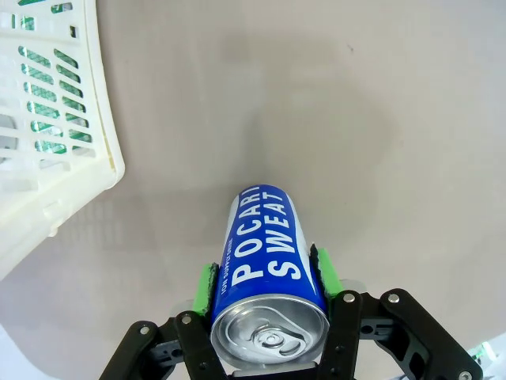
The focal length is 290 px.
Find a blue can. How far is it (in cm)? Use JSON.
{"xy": [266, 260], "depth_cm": 12.1}
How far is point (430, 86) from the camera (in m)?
0.19
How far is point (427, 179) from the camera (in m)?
0.22
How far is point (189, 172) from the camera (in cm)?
22.4
